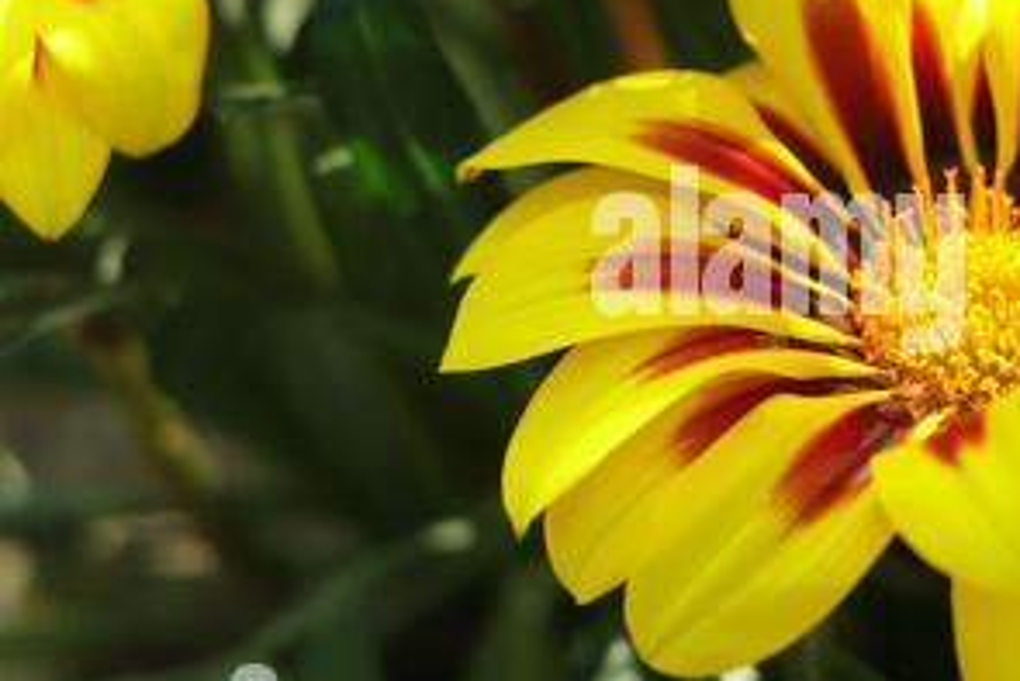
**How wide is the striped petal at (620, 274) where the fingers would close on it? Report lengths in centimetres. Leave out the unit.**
1.2

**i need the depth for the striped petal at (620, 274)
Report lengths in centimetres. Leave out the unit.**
29.4

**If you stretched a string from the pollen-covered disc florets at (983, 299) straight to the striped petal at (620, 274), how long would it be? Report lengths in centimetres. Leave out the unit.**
3.1

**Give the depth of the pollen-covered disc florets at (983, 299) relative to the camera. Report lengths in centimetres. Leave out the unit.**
30.8

